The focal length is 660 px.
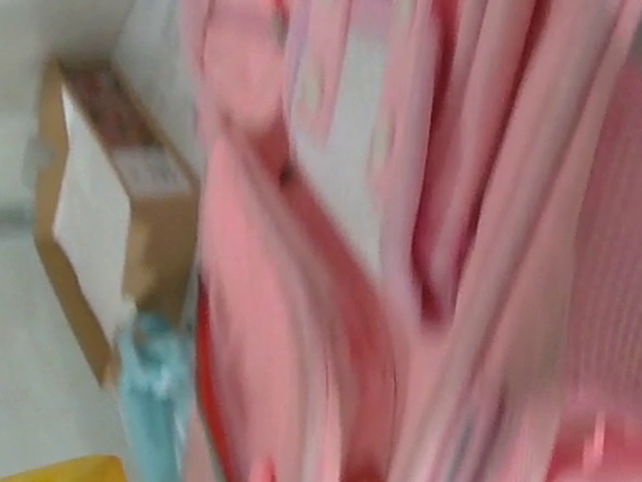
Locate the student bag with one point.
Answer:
(531, 170)

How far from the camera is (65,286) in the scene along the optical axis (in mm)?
690

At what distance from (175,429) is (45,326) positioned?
395mm

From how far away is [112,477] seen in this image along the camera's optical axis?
0.09 meters

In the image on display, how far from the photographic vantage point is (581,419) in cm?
14.2

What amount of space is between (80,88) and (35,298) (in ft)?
1.21

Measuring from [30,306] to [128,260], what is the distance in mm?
399

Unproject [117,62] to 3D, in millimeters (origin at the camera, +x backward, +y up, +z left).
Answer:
(-615, 162, 182)

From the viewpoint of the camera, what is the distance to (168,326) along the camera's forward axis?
527mm

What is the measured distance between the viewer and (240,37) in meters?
0.28

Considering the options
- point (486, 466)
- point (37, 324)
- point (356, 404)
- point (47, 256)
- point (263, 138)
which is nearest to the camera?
point (486, 466)

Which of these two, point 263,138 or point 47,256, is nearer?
point 263,138

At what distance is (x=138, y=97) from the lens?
58.4 cm

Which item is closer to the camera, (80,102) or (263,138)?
(263,138)

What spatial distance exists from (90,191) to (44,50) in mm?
127

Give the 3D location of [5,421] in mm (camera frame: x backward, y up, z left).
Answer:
(-776, -203, 352)

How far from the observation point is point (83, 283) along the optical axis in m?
0.68

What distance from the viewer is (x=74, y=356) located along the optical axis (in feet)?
2.76
